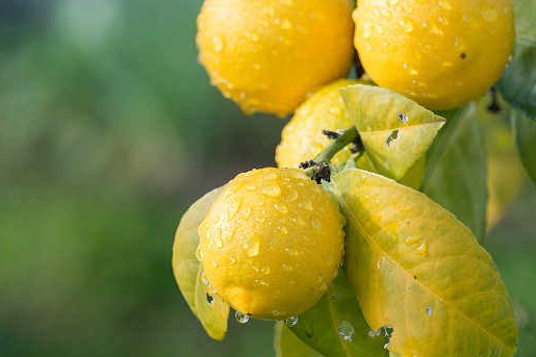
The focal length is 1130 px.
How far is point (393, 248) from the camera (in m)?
0.386
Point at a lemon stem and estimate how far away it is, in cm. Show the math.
Pixel: (330, 153)
Edges: (308, 176), (356, 128)
Apparent size = √((356 − 308)² + (176 − 128)²) = 68 px
Real size ≈ 2.5 cm
Distance from the camera = focal length × real size ÷ apparent size = 1130 × 2.5 ÷ 68 = 41.5 cm
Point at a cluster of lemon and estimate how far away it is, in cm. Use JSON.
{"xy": [305, 73], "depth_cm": 45.5}
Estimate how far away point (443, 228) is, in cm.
38.3
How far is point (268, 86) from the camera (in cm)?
45.7
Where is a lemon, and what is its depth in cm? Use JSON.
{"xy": [434, 24], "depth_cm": 41.3}
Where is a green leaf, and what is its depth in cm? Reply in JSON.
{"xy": [423, 275], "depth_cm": 38.2}
